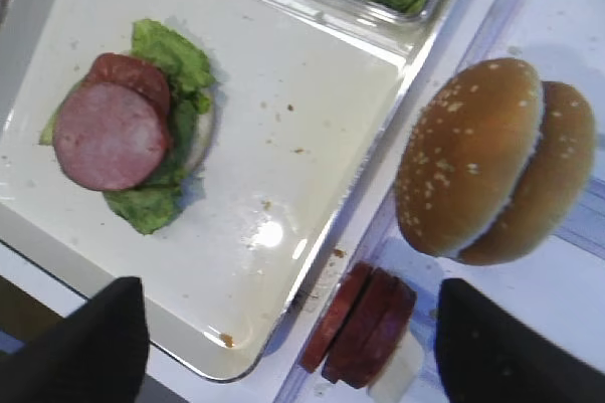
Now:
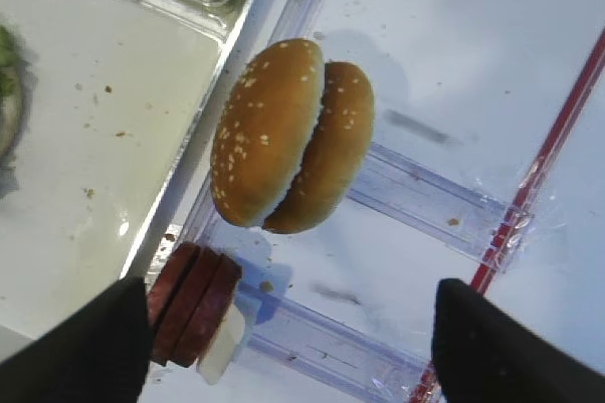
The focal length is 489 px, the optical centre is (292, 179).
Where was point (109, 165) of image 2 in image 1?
[286, 179]
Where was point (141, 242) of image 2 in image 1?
[314, 257]
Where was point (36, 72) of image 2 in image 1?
[227, 91]
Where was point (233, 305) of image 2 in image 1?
[409, 332]
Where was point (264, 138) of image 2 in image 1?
[472, 166]
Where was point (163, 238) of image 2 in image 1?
[332, 254]
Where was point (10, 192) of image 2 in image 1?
[198, 200]
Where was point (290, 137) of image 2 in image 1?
[503, 166]
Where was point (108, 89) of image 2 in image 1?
[290, 108]
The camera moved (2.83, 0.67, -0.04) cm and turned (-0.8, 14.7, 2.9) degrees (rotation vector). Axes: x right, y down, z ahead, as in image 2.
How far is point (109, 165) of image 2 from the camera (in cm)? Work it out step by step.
In image 1: (286, 179)
Lens distortion: small
Corrected for the turn = (286, 179) rotated by (0.8, -14.7, -2.9) degrees = (157, 176)
Parallax in x = 157 − 109 = 48 px
Pixels from centre = 157 − 292 = -135 px
Depth = (focal length × move right − pixels from centre × move ahead) ÷ parallax = (489 × 2.83 − (-135) × (-0.04)) ÷ 48 = (1383.87 − 5.4) ÷ 48 = 1378.47 ÷ 48 = 28.7 cm
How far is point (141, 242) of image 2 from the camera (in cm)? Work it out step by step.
In image 1: (314, 257)
Lens distortion: small
Corrected for the turn = (314, 257) rotated by (0.8, -14.7, -2.9) degrees = (191, 254)
Parallax in x = 191 − 141 = 50 px
Pixels from centre = 191 − 292 = -101 px
Depth = (focal length × move right − pixels from centre × move ahead) ÷ parallax = (489 × 2.83 − (-101) × (-0.04)) ÷ 50 = (1383.87 − 4.04) ÷ 50 = 1379.83 ÷ 50 = 27.6 cm
